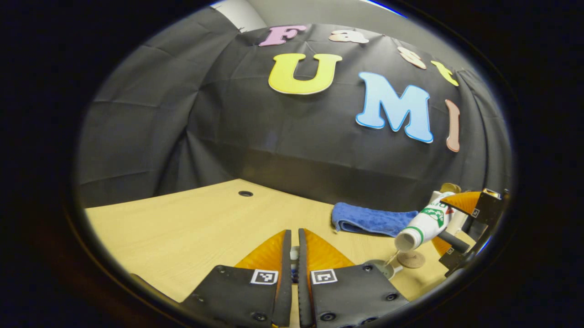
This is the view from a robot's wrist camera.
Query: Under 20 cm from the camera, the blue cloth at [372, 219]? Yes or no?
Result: no
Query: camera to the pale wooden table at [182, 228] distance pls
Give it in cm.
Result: 23.2 cm
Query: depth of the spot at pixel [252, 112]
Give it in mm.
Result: 685 mm
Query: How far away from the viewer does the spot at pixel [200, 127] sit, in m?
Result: 0.698 m
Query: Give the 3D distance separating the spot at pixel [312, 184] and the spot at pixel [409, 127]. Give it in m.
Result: 0.571 m
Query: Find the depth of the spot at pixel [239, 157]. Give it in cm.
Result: 74.2 cm
